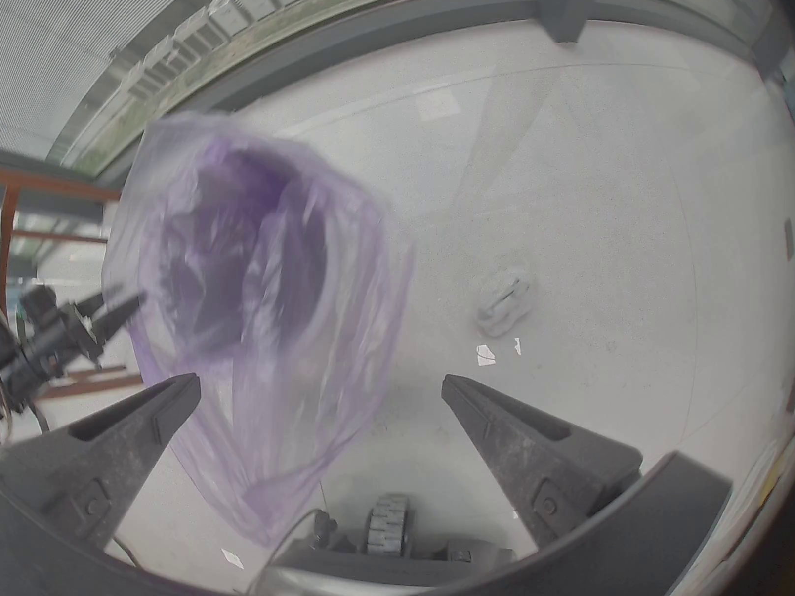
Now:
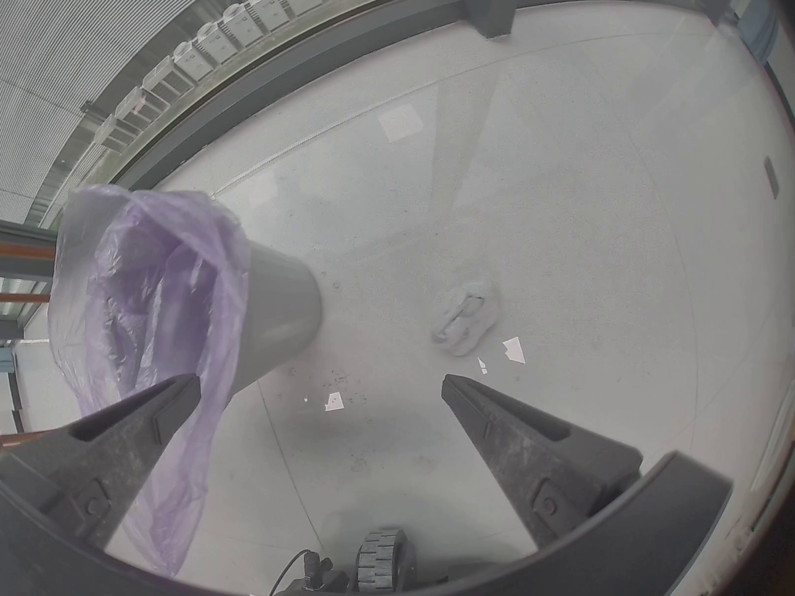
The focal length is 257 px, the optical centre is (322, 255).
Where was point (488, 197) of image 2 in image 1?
[537, 193]
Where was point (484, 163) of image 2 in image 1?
[538, 161]
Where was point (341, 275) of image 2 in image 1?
[391, 245]
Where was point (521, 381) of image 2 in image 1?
[542, 368]
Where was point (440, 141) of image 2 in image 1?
[499, 132]
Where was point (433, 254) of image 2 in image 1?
[481, 237]
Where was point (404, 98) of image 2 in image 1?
[469, 85]
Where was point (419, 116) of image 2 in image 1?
[482, 105]
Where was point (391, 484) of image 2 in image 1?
[407, 452]
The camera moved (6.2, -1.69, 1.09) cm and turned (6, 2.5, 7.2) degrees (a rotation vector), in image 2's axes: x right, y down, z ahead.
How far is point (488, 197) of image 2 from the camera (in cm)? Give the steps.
In image 1: (537, 193)
Lens distortion: too large to triangulate
Depth by eye ≈ 32.9 cm
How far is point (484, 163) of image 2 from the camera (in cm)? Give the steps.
In image 1: (538, 161)
Lens distortion: too large to triangulate
Depth by eye ≈ 33.6 cm
